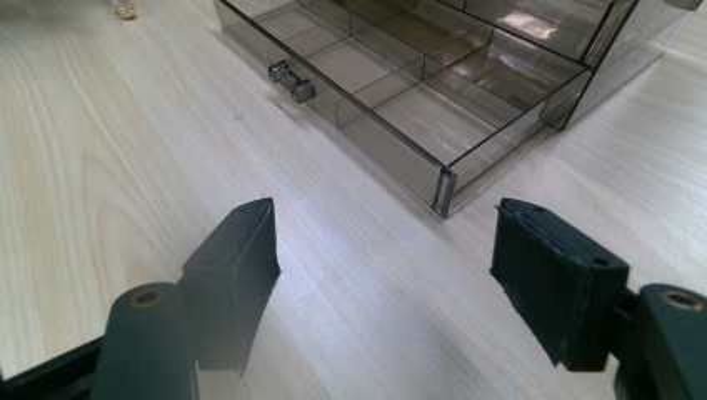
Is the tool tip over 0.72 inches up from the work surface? yes
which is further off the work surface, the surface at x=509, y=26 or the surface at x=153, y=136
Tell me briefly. Of the surface at x=509, y=26 and the surface at x=153, y=136, the surface at x=509, y=26 is higher.
